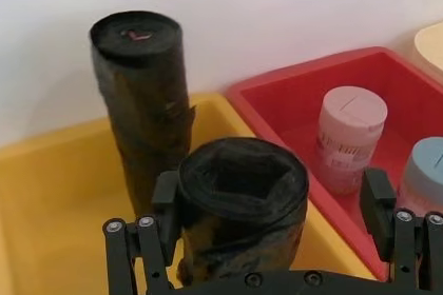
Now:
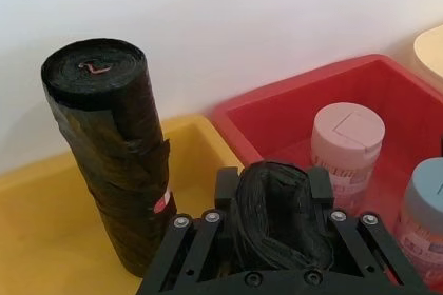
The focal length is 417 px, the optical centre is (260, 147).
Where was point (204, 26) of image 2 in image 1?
[226, 9]
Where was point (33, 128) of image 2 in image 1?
[66, 94]
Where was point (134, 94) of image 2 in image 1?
[171, 60]
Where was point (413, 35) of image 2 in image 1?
[414, 31]
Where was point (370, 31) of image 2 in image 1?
[375, 24]
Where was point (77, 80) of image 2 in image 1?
[121, 44]
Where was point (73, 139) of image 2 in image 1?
[113, 98]
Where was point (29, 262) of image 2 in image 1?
[52, 222]
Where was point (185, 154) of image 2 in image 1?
[200, 129]
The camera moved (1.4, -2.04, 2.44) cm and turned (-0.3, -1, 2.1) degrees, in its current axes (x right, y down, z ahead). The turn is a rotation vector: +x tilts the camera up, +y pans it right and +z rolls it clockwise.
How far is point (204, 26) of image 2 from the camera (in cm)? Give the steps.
In image 1: (226, 9)
Lens distortion: small
With the camera's turn undone = (226, 9) rotated by (0.3, 1, -2.1) degrees = (228, 8)
Parallax in x = 228 - 204 = 24 px
Pixels from centre = 228 - 260 = -32 px
Depth = (focal length * move right - pixels from centre * move ahead) / parallax = (417 * 1.4 - (-32) * 2.44) / 24 = (583.8 - (-78.08)) / 24 = 661.88 / 24 = 27.6 cm
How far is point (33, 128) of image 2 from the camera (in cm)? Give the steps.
In image 1: (66, 94)
Lens distortion: small
With the camera's turn undone = (66, 94) rotated by (0.3, 1, -2.1) degrees = (73, 99)
Parallax in x = 73 - 33 = 40 px
Pixels from centre = 73 - 260 = -187 px
Depth = (focal length * move right - pixels from centre * move ahead) / parallax = (417 * 1.4 - (-187) * 2.44) / 40 = (583.8 - (-456.28)) / 40 = 1040.08 / 40 = 26.0 cm
